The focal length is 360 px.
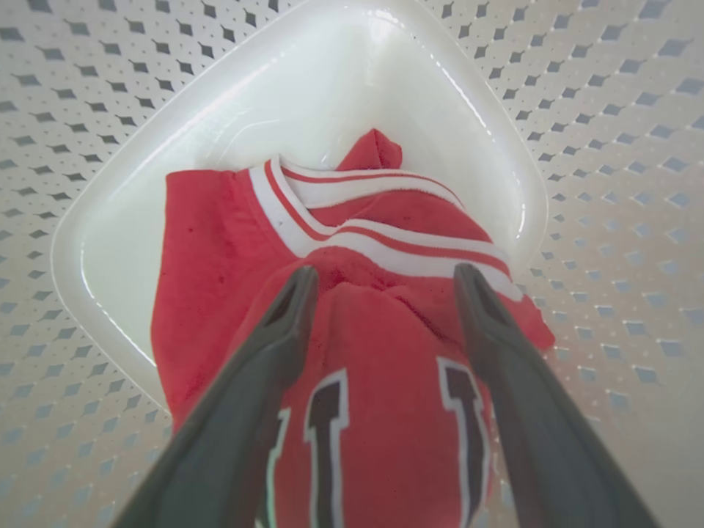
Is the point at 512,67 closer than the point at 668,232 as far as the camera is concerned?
No

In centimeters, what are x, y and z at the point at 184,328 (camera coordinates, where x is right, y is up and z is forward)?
(-7.6, -3.0, 17.5)

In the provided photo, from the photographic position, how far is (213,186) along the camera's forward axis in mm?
195

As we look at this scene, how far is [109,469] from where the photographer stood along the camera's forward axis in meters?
0.18

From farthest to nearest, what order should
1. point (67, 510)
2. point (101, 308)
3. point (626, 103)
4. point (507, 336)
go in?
point (101, 308) > point (67, 510) > point (626, 103) > point (507, 336)

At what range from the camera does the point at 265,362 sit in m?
0.08

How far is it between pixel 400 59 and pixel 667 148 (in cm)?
13.1

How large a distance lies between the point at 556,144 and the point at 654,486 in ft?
0.47

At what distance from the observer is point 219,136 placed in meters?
0.20

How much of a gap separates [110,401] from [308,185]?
0.491ft

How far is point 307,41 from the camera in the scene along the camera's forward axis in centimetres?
18.2

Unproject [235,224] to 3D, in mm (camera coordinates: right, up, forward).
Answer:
(-59, 20, 193)

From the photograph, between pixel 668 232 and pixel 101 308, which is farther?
pixel 101 308

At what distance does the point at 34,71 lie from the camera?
13.5 cm

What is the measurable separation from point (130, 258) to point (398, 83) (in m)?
0.18

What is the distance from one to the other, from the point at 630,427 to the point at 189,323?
0.18m

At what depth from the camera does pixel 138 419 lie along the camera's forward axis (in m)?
0.20

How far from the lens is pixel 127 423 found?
19.6 cm

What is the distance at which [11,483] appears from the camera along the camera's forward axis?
0.15m

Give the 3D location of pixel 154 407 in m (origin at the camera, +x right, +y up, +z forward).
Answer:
(-0.107, -0.078, 0.210)

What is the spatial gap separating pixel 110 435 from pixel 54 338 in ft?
0.18

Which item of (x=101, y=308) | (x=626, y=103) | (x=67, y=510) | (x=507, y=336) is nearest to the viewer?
(x=507, y=336)

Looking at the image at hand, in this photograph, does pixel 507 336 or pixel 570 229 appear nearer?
pixel 507 336
